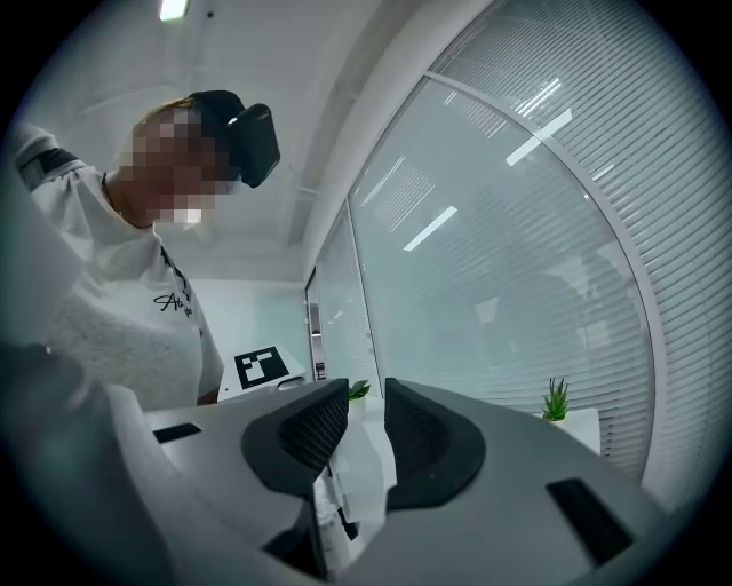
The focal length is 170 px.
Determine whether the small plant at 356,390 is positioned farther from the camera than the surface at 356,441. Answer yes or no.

Yes

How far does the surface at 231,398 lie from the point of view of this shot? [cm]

Approx. 12.3 cm

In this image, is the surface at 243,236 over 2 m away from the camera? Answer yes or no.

Yes

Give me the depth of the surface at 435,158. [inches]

Approx. 23.4 in

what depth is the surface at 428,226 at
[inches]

Approx. 25.6 in

